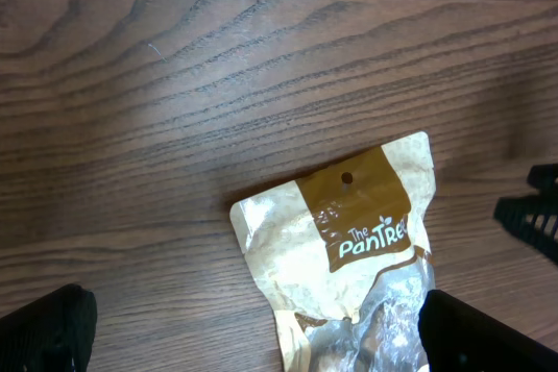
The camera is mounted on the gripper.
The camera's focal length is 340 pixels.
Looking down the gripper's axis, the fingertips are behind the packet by 4 inches.
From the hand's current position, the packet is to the right.
